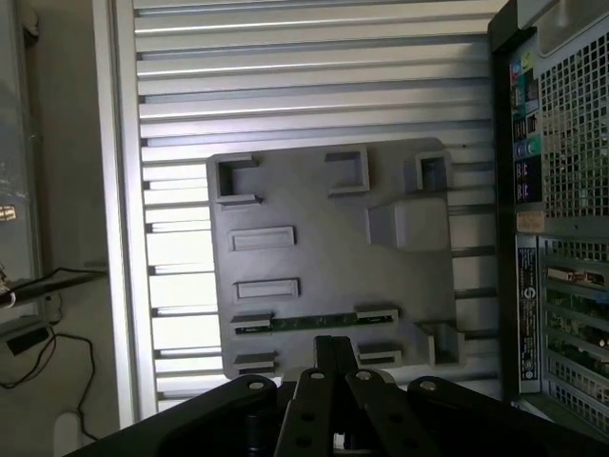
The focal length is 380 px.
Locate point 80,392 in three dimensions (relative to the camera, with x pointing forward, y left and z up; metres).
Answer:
(1.207, 0.728, -0.521)

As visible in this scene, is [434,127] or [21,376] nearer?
[434,127]

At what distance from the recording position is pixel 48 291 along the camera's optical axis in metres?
0.49

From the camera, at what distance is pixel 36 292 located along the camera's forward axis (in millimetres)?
463

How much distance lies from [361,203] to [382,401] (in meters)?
0.26

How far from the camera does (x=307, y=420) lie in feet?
0.28

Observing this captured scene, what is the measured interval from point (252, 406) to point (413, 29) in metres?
0.36

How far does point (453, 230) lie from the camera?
1.144ft

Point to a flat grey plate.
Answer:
(333, 258)

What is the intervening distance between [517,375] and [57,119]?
1370 millimetres

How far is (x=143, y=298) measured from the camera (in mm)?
350

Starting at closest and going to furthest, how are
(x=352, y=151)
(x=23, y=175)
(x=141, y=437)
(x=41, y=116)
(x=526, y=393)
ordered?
(x=141, y=437) → (x=352, y=151) → (x=526, y=393) → (x=23, y=175) → (x=41, y=116)

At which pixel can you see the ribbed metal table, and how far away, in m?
[286, 95], 0.349 m

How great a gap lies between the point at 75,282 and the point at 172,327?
0.969 feet

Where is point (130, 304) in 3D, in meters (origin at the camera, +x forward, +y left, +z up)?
(0.356, 0.165, -0.068)

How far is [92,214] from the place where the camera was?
1168mm

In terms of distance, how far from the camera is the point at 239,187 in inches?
13.44

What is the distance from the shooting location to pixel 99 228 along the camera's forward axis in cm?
116.9

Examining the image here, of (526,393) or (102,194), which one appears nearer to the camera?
(526,393)
